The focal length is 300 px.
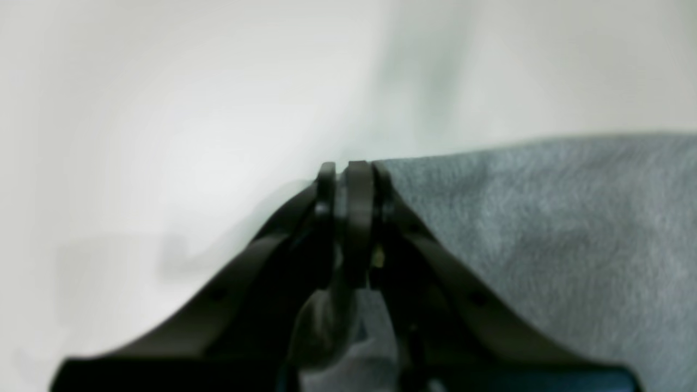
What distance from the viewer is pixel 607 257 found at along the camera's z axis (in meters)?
0.166

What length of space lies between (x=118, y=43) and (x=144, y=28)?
1.3 cm

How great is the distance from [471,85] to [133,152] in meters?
0.172

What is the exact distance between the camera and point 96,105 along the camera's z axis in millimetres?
130

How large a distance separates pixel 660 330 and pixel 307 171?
0.223m

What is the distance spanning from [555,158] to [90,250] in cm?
23.6

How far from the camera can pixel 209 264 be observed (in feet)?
0.455

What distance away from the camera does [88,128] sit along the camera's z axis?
13.0 cm

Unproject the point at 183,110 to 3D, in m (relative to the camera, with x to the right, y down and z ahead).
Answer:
(-0.079, -0.041, 0.137)

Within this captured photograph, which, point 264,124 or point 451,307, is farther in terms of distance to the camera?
point 264,124

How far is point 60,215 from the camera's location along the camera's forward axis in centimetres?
12.8

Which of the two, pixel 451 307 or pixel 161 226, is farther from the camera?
pixel 161 226

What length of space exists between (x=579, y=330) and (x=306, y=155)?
0.545 ft

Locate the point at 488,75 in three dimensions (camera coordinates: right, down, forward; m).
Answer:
(0.074, -0.069, 0.164)

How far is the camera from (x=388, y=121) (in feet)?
0.503

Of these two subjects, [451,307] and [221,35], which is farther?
[221,35]

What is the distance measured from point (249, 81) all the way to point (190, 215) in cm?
6.9

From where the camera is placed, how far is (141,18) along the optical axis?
13.3cm

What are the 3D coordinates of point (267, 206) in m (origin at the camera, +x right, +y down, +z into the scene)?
(-0.042, 0.004, 0.143)

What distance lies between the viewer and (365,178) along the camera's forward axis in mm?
102

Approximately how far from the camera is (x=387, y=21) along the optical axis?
0.507 feet
